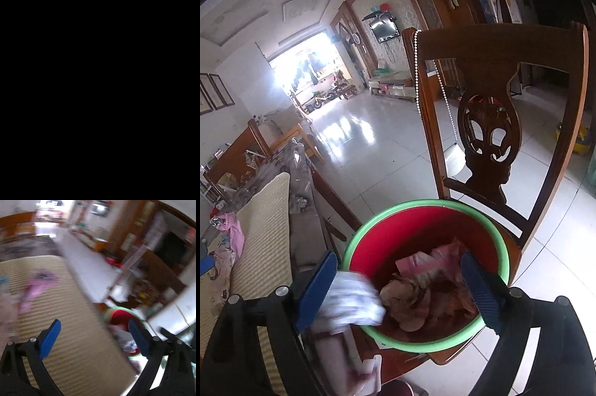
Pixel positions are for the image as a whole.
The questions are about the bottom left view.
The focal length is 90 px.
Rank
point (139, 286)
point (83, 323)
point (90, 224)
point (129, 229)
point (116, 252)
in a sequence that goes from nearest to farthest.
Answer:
1. point (83, 323)
2. point (139, 286)
3. point (129, 229)
4. point (116, 252)
5. point (90, 224)

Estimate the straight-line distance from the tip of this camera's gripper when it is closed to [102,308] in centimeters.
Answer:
58.9

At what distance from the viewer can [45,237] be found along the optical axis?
44.8 cm

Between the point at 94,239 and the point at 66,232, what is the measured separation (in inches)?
66.31

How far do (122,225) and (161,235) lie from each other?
1.626 meters

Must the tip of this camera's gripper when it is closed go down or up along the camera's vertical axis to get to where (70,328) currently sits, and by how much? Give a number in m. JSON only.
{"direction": "down", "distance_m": 0.041}

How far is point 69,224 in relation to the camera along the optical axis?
345.9 centimetres

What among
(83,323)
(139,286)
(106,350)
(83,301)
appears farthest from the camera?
(139,286)

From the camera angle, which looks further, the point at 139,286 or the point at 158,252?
the point at 158,252

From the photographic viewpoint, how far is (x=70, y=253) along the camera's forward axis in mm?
1900

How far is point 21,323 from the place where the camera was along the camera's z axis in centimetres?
15.1

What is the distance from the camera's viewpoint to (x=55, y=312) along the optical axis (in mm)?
209

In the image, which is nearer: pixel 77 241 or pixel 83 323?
pixel 83 323

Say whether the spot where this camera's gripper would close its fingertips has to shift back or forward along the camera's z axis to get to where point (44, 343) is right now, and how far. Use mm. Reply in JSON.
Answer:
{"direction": "back", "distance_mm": 63}

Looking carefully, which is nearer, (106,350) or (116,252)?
(106,350)

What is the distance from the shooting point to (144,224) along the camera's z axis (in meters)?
1.385

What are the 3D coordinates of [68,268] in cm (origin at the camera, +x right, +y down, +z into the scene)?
(-11.2, -11.3, 32.7)

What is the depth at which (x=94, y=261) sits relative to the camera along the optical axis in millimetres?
2038

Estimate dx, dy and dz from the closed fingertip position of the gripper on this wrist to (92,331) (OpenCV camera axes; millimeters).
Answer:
(-8, 52, 84)

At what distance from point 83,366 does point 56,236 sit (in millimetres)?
3304

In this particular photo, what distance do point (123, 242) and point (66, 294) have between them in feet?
7.700

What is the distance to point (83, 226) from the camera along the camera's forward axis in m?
2.804

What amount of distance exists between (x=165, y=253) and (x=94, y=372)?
4008mm

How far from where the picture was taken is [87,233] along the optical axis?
2336 mm

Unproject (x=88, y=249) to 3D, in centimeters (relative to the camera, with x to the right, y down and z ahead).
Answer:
(-27.1, -137.8, 238.0)

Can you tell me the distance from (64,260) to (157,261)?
523 mm

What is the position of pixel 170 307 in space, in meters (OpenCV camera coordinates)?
(1.126, 0.164, 1.116)
